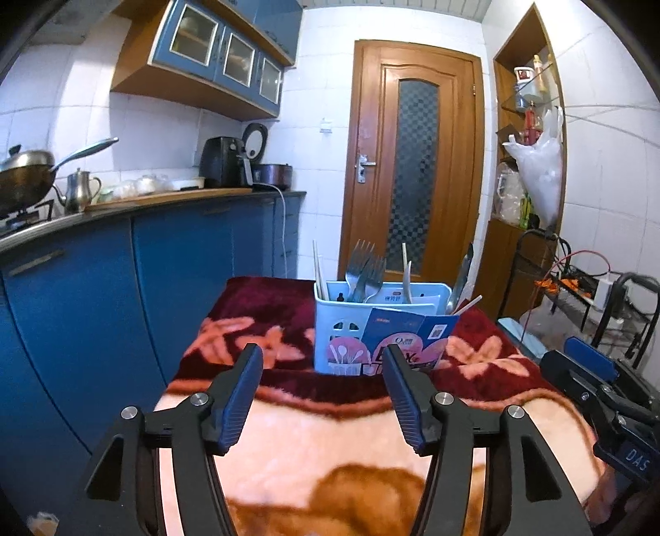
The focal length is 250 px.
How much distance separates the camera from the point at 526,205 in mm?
898

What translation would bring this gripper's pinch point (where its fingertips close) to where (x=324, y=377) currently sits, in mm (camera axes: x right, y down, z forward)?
(-1, 88, 182)

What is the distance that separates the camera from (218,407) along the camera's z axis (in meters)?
0.071

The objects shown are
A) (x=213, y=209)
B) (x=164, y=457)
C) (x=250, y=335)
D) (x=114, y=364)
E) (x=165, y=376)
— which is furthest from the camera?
(x=213, y=209)

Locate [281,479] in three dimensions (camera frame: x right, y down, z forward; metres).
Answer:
(-0.038, 0.176, 0.176)

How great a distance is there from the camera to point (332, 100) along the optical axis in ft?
4.400

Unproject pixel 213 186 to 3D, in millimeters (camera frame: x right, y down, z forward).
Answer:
(-536, -466, 1089)

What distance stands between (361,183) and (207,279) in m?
1.074

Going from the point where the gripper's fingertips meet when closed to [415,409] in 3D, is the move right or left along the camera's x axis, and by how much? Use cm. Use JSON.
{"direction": "right", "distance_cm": 3.0}

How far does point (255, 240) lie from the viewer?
45.15 inches

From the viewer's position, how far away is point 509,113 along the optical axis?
3.094 ft

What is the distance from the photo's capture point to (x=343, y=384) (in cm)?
30.3

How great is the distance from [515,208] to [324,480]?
4.602ft

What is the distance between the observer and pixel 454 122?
46.85 inches

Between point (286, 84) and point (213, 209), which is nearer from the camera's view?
point (213, 209)

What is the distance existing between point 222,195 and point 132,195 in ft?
1.205

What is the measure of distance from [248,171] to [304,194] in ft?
1.718

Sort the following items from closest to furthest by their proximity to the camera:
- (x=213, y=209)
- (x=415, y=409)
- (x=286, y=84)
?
(x=415, y=409)
(x=213, y=209)
(x=286, y=84)

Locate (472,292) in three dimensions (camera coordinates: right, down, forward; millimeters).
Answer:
(958, 66, 1459)

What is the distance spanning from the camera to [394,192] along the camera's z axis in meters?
1.450

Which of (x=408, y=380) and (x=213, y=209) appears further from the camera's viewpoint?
(x=213, y=209)

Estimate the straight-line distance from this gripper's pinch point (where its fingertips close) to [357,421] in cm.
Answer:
16.8

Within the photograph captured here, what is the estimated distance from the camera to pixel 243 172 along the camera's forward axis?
1.132m

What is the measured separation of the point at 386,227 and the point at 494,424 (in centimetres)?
155.4

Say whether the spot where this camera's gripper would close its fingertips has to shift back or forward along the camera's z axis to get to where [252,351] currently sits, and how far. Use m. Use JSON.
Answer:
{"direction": "back", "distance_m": 0.022}

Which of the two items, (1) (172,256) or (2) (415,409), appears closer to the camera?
(2) (415,409)

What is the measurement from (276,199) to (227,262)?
19.22 inches
